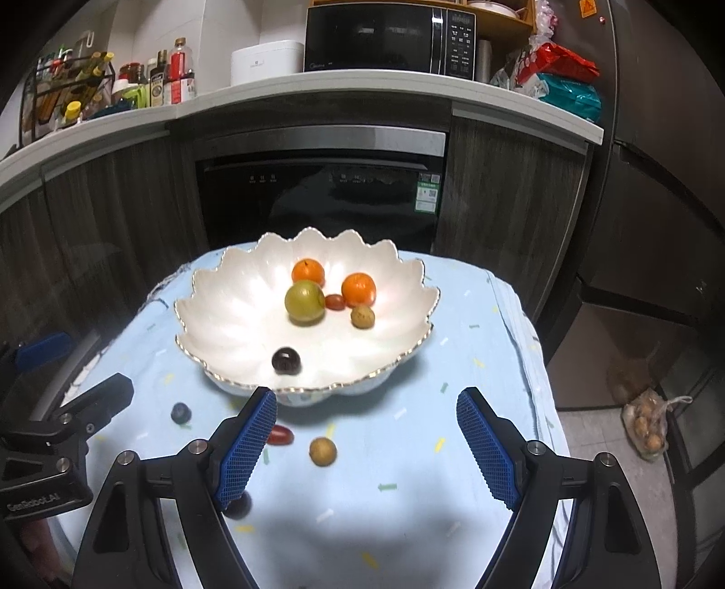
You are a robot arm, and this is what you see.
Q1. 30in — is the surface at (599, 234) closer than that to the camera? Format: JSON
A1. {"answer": true}

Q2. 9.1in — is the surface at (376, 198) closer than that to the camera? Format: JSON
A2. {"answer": false}

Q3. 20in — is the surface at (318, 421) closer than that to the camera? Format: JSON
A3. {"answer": true}

